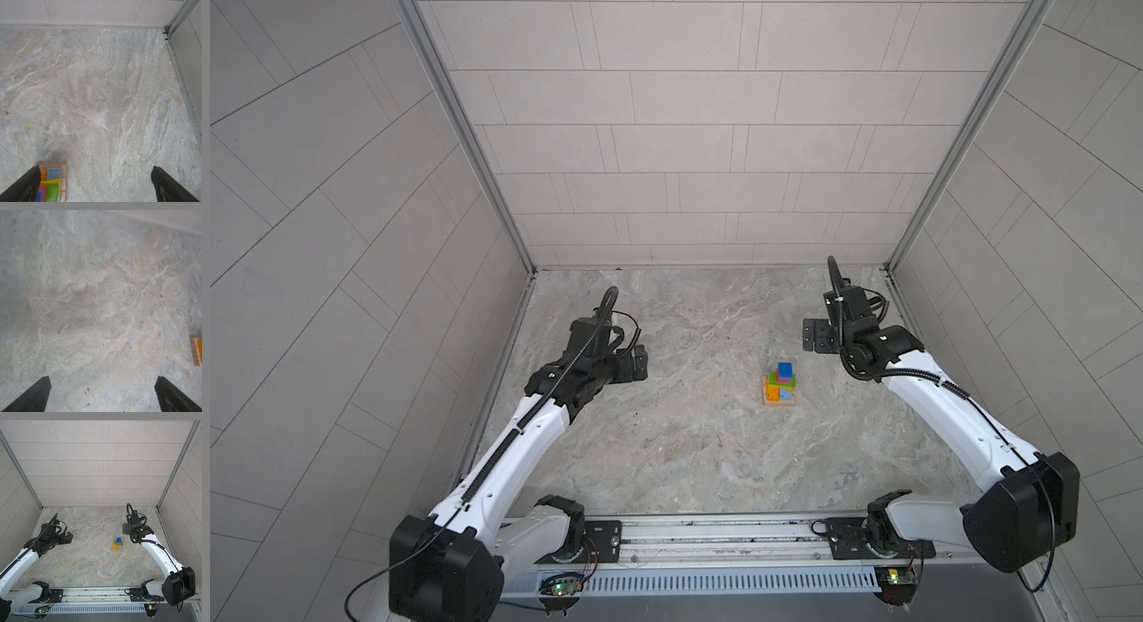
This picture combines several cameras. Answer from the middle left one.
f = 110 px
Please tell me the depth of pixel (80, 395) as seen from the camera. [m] About 0.228 m.
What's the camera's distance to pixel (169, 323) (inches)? Estimated at 13.2 in.
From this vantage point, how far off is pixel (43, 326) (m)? Its depth is about 0.252 m.
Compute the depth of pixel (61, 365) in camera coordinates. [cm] About 23.7 cm from the camera.
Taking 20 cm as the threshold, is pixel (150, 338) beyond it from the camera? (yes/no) yes
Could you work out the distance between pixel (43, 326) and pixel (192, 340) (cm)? I'd say 41.5 cm.
